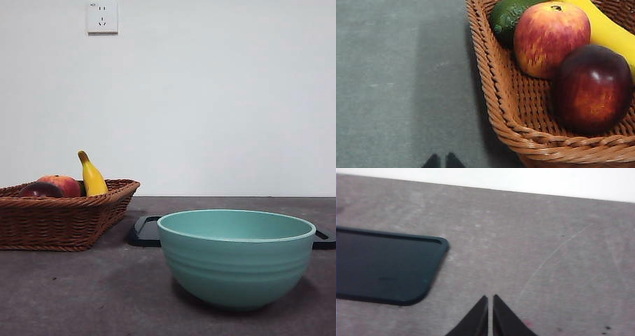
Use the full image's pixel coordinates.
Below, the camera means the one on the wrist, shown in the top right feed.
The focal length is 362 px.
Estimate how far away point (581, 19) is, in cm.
32.6
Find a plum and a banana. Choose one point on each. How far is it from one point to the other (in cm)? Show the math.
Plum: at (591, 89), depth ~ 26.2 cm
Banana: at (597, 21), depth ~ 36.8 cm
Difference in the image plane ~ 8.2 cm
Depth difference = 36.8 - 26.2 = 10.6 cm
Total distance = sqrt(difference in the image plane**2 + depth difference**2) = sqrt(8.2**2 + 10.6**2) = 13.4 cm
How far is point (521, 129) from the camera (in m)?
0.218
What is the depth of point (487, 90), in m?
0.259
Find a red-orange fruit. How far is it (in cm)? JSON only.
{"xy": [551, 38], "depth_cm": 32.0}
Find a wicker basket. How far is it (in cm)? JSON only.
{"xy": [502, 101], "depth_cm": 24.3}
